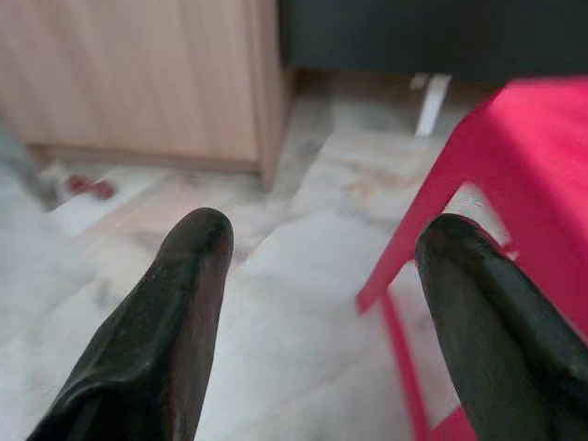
Relative to the camera, the point at (226, 155) sits at a depth of 80 centimeters.
The nearer to the camera, of the point at (62, 207) and the point at (192, 94), is the point at (192, 94).
Going straight from the point at (294, 432) to the point at (192, 94) covers 59 centimeters.
Between the point at (510, 217) and the point at (220, 162), the more distant from the lens is the point at (220, 162).
The point at (325, 427) lies at roughly 56 centimeters from the camera.
The camera is separated from the point at (294, 432) by 56 centimeters.
